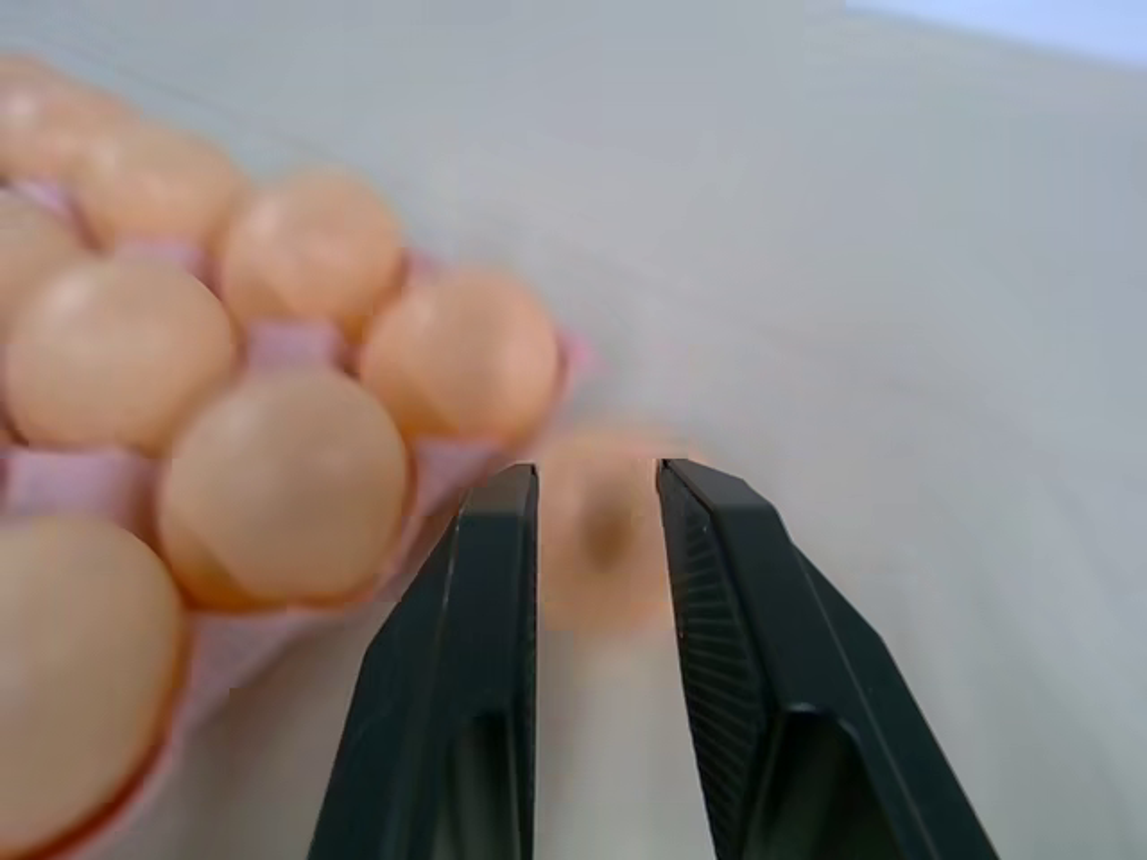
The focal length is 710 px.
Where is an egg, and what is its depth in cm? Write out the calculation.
Pixel: (94, 622)
Edges: (94, 520), (94, 819)
Size in the image = 819 - 520 = 299 px
Actual size ≈ 3.8 cm
Distance from the camera = focal length × actual size / size in the image = 710 × 3.8 / 299 = 9.0 cm
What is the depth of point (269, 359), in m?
0.137
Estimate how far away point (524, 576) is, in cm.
6.8
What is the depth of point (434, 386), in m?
0.130
